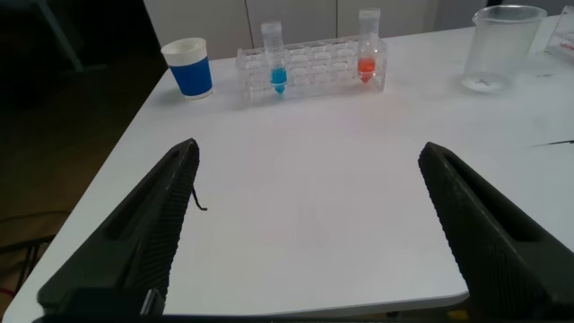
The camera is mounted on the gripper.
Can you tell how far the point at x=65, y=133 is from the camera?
Around 210.5 centimetres.

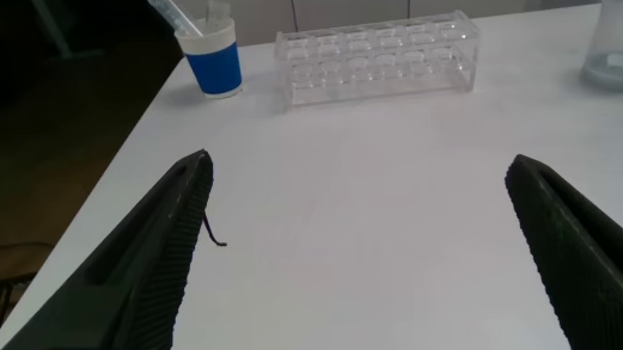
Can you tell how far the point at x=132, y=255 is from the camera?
Around 7.9 centimetres.

